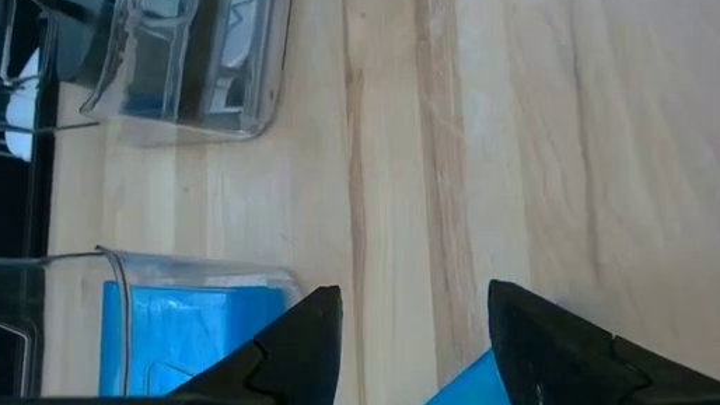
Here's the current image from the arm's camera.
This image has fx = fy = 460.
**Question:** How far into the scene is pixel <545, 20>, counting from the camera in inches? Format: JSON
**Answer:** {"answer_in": 7.3}

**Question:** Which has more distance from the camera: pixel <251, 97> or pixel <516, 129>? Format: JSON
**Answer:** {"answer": "pixel <251, 97>"}

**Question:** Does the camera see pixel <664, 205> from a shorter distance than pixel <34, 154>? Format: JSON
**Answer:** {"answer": true}

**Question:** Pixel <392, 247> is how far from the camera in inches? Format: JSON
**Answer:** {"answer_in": 8.8}

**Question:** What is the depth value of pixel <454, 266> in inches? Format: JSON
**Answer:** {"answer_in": 7.9}

